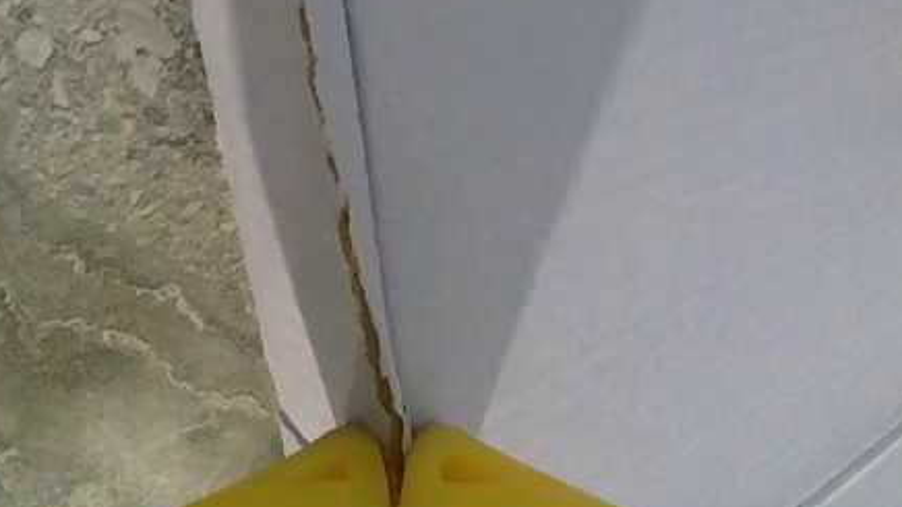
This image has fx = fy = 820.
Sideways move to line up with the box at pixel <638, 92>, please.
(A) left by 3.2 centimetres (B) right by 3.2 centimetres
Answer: B
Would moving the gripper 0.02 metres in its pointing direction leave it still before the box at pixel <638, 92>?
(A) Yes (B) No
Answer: A
